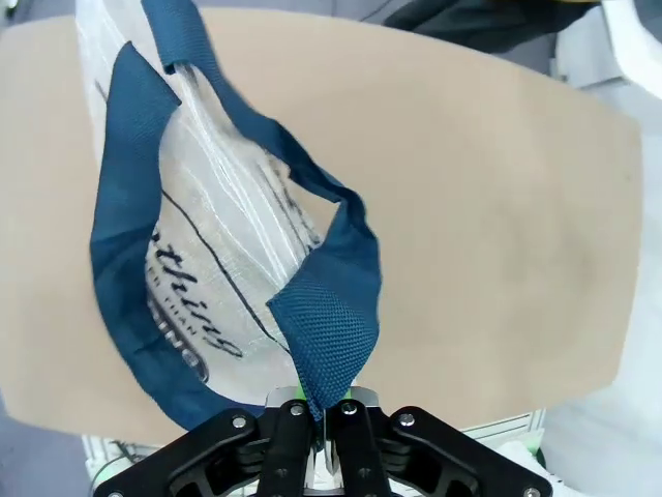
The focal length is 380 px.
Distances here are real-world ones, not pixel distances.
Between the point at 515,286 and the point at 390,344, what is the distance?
0.220 meters

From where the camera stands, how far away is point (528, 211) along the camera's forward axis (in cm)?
51.9

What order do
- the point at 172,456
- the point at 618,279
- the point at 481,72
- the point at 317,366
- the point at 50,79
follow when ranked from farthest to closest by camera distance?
the point at 618,279, the point at 481,72, the point at 50,79, the point at 317,366, the point at 172,456

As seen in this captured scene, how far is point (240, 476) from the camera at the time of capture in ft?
0.311

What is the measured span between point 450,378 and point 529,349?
0.514ft

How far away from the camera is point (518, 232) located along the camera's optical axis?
51.9 cm

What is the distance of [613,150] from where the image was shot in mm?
553

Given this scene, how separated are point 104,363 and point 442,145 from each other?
538 millimetres

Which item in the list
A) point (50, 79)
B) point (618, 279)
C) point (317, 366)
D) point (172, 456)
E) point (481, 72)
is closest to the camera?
point (172, 456)

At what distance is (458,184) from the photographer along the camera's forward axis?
48.8cm

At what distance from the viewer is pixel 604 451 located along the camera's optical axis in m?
0.787

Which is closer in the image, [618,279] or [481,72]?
[481,72]

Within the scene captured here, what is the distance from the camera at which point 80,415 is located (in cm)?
41.8

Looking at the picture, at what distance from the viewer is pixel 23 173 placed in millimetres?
361

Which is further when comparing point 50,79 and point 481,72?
point 481,72

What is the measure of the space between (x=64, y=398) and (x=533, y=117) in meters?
0.819

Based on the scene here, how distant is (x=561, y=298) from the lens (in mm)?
557

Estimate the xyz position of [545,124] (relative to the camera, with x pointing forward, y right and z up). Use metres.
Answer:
(0.510, 0.346, 0.208)

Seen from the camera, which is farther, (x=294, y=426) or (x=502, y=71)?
(x=502, y=71)

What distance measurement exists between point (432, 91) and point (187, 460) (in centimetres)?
50.2

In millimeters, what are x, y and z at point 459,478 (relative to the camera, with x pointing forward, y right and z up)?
(80, 33, -58)

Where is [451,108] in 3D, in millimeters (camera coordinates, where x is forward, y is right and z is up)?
(473, 167, 201)

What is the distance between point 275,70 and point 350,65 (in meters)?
0.096
